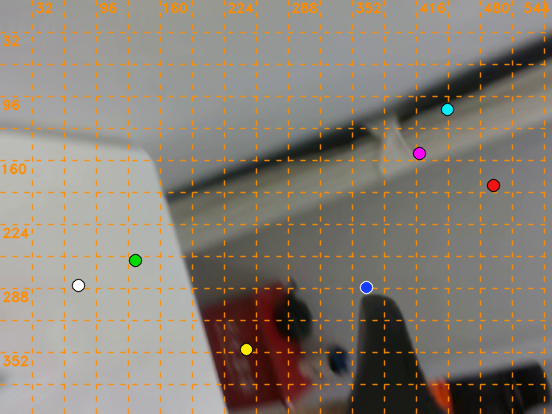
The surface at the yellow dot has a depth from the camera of 1.7 meters.
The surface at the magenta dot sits 1.4 meters from the camera.
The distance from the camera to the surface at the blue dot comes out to 1.7 meters.
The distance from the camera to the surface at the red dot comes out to 1.6 meters.
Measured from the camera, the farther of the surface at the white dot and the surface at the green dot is the surface at the green dot.
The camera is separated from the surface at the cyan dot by 1.3 meters.
